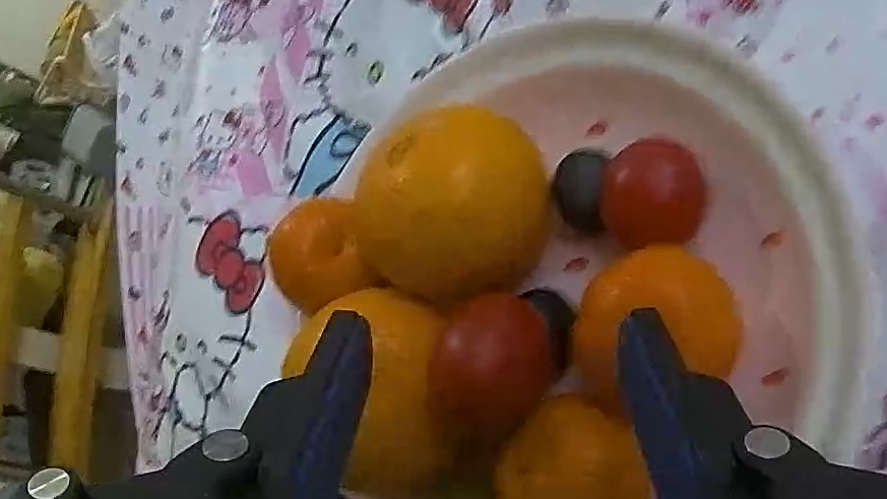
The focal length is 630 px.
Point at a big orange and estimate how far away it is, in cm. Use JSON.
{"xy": [452, 203], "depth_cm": 17.4}
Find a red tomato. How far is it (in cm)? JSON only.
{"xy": [655, 194], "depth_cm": 16.1}
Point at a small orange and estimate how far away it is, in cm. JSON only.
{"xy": [570, 479], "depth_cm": 13.8}
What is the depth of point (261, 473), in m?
0.075
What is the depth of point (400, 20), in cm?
26.9
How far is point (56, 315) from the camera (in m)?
1.453
